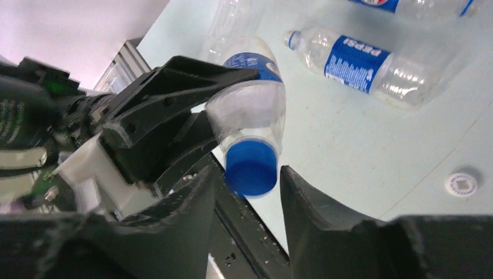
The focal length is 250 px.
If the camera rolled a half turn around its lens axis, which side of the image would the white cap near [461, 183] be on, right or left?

Left

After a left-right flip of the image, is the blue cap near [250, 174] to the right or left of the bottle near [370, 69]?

Right

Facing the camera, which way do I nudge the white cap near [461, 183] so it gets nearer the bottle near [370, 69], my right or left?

Right

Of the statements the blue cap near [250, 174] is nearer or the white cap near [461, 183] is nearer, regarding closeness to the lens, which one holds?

The blue cap is nearer

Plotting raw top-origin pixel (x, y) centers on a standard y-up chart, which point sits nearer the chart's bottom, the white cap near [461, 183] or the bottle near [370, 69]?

The bottle

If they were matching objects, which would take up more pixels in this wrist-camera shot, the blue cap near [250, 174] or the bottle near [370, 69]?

The blue cap

